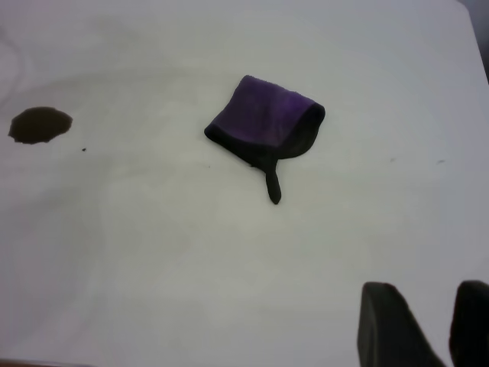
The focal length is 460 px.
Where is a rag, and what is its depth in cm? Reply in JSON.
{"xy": [263, 122], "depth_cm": 57.6}
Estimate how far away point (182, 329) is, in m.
0.46
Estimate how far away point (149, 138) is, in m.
0.57
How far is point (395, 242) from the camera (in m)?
0.51
